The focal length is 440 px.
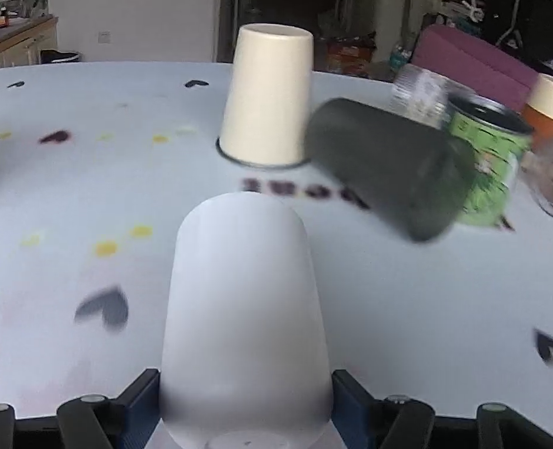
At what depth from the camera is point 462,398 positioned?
7.19 inches

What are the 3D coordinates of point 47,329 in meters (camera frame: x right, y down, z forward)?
(-0.111, 0.049, 0.188)

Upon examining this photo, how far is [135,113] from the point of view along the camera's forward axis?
41.3 cm

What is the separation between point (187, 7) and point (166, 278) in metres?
2.670

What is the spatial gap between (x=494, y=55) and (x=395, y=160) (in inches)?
38.94

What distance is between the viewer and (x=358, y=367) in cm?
19.3

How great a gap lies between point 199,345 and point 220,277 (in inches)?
1.06

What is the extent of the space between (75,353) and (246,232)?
0.099 metres

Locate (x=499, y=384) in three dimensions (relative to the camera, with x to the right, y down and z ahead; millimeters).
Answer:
(115, 77, 191)

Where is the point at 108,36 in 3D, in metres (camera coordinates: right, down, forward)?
(-1.053, -1.251, 2.512)

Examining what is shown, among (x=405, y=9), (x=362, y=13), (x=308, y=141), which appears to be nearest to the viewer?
(x=308, y=141)

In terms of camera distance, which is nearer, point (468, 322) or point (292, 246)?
point (292, 246)

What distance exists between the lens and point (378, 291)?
237 millimetres

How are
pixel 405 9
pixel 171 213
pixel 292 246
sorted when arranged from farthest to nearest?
pixel 405 9, pixel 171 213, pixel 292 246

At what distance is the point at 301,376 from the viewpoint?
0.122m

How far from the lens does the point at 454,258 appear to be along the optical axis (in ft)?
0.891

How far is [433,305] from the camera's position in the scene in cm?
23.3

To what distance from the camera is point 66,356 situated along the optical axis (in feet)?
0.582

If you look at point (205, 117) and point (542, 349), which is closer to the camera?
point (542, 349)

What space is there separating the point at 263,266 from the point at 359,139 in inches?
6.30

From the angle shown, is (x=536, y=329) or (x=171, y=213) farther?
(x=171, y=213)

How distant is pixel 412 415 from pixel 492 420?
0.019 meters

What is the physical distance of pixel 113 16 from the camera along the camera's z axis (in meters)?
2.438
